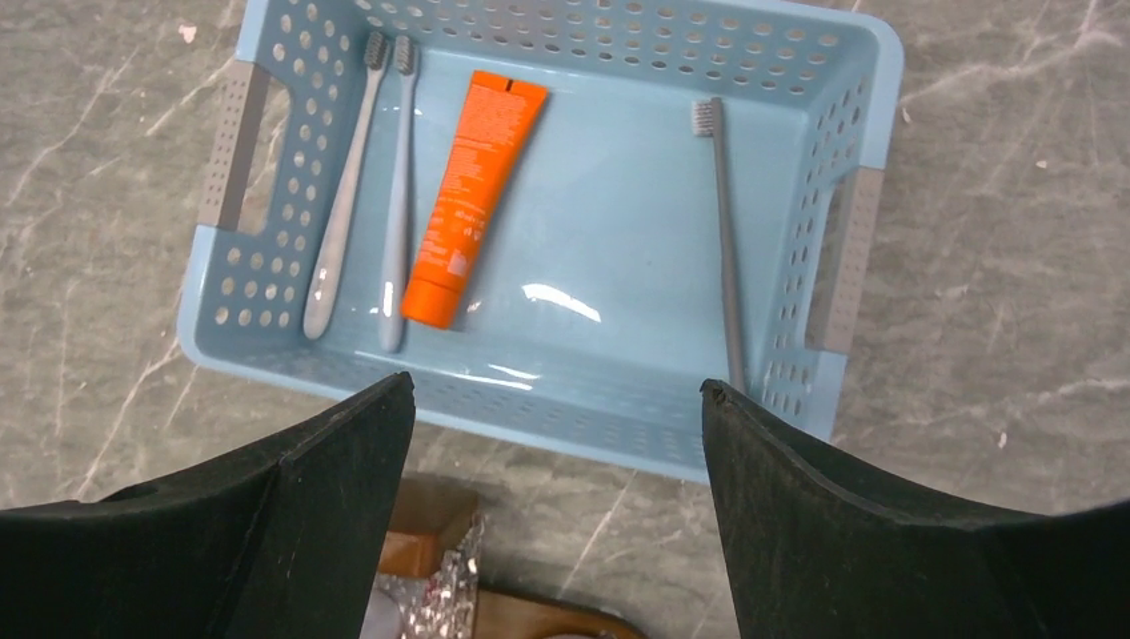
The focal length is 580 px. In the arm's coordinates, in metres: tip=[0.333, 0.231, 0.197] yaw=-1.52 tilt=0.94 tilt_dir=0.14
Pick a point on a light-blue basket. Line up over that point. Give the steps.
Light-blue basket: at (578, 356)
Where the gripper would land: (605, 370)
Gap right in the image ≈ -0.016 m
Gap up in the image ≈ 0.009 m
Image right, in the arm's axes = (cos(yaw), sin(yaw)) = (cos(-1.52), sin(-1.52)) = (0.051, -0.999)
Image up, in the arm's axes = (-sin(yaw), cos(yaw)) = (0.999, 0.051)
Move = gap right × image right + gap up × image up = -0.016 × (0.051, -0.999) + 0.009 × (0.999, 0.051) = (0.008, 0.016) m
New position = tip + move = (0.333, 0.231) + (0.008, 0.016) = (0.341, 0.247) m
Distance to move = √(0.008² + 0.016²) = 0.018 m
Lined up before the move (within 0.02 m)? 0.018 < 0.02, so yes
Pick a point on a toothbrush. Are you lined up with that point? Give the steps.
Toothbrush: at (331, 253)
Where the gripper would land: (605, 370)
Gap right in the image ≈ -0.160 m
Gap up in the image ≈ 0.068 m
Image right, in the arm's axes = (cos(yaw), sin(yaw)) = (cos(-1.52), sin(-1.52)) = (0.051, -0.999)
Image up, in the arm's axes = (-sin(yaw), cos(yaw)) = (0.999, 0.051)
Move = gap right × image right + gap up × image up = -0.160 × (0.051, -0.999) + 0.068 × (0.999, 0.051) = (0.060, 0.163) m
New position = tip + move = (0.333, 0.231) + (0.060, 0.163) = (0.393, 0.394) m
Distance to move = √(0.060² + 0.163²) = 0.174 m
Lined up (within 0.02 m)? 0.174 ≥ 0.02, so no
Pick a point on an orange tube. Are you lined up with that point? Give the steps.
Orange tube: at (504, 103)
Where the gripper would land: (605, 370)
Gap right in the image ≈ -0.056 m
Gap up in the image ≈ 0.153 m
Image right, in the arm's axes = (cos(yaw), sin(yaw)) = (cos(-1.52), sin(-1.52)) = (0.051, -0.999)
Image up, in the arm's axes = (-sin(yaw), cos(yaw)) = (0.999, 0.051)
Move = gap right × image right + gap up × image up = -0.056 × (0.051, -0.999) + 0.153 × (0.999, 0.051) = (0.150, 0.064) m
New position = tip + move = (0.333, 0.231) + (0.150, 0.064) = (0.483, 0.295) m
Distance to move = √(0.150² + 0.064²) = 0.163 m
Lined up (within 0.02 m)? 0.163 ≥ 0.02, so no
